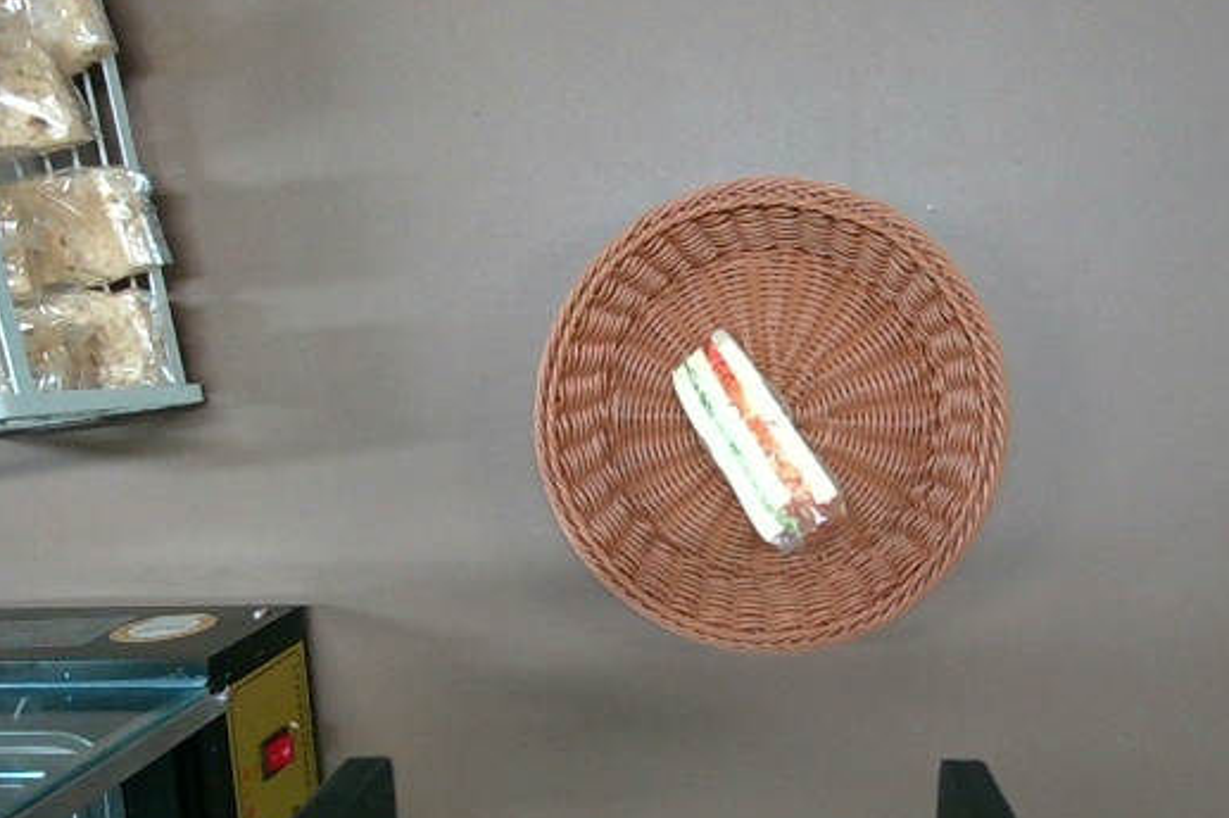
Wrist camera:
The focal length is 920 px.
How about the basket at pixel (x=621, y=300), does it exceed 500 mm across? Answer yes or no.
No
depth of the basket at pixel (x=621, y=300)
The depth is 590 mm.
